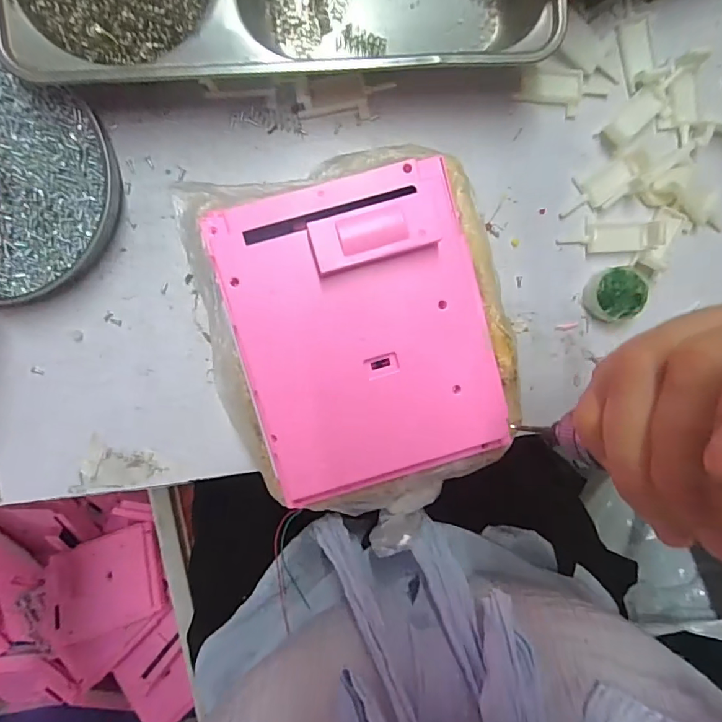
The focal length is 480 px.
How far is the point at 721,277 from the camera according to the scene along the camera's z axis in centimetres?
31.4

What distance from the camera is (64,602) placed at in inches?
27.33

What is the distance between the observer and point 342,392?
0.246 m

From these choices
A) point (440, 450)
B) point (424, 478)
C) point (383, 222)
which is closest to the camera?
point (383, 222)

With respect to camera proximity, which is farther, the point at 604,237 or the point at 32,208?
the point at 604,237

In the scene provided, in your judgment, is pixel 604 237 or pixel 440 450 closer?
pixel 440 450

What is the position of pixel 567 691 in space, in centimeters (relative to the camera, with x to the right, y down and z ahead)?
(8.6, 13.8, 20.0)

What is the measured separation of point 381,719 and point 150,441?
204mm

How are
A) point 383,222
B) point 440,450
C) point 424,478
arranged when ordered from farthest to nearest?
point 424,478 → point 440,450 → point 383,222

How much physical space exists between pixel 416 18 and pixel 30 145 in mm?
229

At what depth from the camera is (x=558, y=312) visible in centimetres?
30.6

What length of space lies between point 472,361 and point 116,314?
0.697ft

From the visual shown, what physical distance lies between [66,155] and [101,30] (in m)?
0.068

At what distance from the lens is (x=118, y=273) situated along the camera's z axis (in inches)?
11.37

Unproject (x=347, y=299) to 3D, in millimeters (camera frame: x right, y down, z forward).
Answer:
(-6, -31, 240)

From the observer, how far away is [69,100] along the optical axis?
0.840 ft

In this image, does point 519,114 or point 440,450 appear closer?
point 440,450

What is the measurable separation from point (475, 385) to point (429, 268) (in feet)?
0.215

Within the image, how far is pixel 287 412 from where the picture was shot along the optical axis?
0.810 ft

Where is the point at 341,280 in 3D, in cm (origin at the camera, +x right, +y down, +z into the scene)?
(-0.9, -4.0, 23.8)

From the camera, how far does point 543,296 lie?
0.306m

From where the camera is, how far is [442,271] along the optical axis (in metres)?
0.242

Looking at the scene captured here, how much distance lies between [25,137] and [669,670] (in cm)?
42.0
